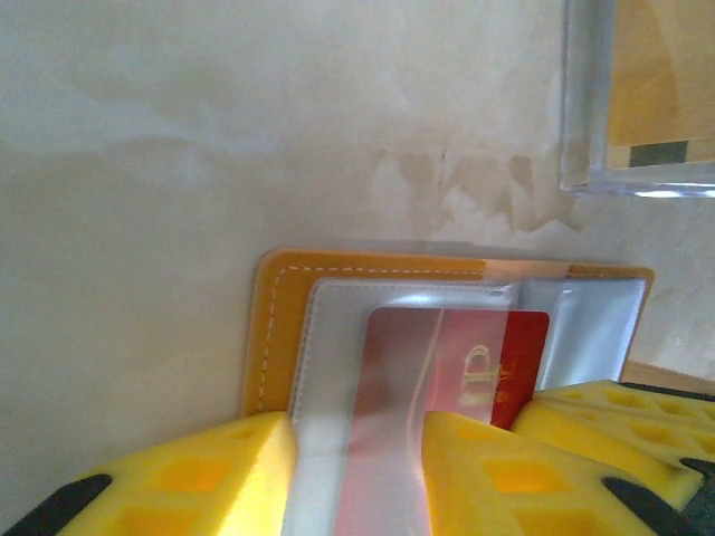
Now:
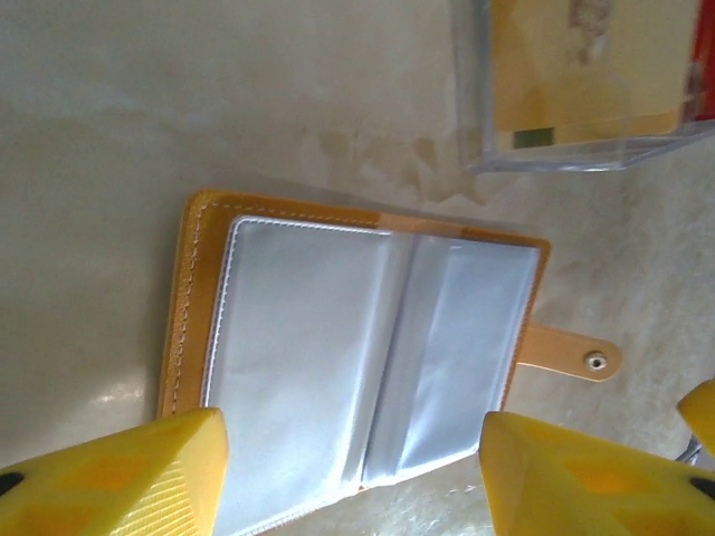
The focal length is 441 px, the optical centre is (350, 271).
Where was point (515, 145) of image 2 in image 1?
[633, 162]
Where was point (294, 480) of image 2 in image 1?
out of view
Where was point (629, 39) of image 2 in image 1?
out of view
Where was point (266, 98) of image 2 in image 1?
[337, 114]
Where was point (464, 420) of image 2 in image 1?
hidden
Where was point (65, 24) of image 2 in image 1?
[74, 22]
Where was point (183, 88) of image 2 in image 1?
[233, 105]
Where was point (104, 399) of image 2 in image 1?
hidden
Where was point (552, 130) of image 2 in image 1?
[685, 143]
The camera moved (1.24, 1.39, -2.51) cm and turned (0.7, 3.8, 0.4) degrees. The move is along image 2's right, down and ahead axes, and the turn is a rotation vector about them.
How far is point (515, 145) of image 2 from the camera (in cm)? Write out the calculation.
In image 1: (633, 162)
Lens distortion: small
Without the rotation = (633, 162) rotated by (-0.7, -3.8, -0.4) degrees = (592, 170)
Disparity in x = 592 - 515 = 77 px
Pixels from centre = 592 - 350 = 242 px
Depth = (focal length × move right - pixels from centre × move ahead) / disparity = (441 × 1.24 - 242 × (-2.51)) / 77 = (546.84 - (-607.42)) / 77 = 1154.26 / 77 = 15.0 cm
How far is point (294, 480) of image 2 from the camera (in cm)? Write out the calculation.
In image 1: out of view, so can't triangulate
Depth ≈ 13.5 cm
